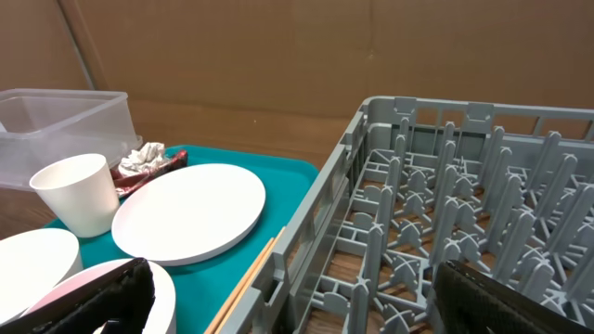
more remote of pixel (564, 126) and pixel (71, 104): pixel (71, 104)
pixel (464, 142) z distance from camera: 42 cm
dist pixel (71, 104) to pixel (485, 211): 73 cm
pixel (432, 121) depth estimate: 43 cm
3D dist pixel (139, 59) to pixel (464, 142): 80 cm
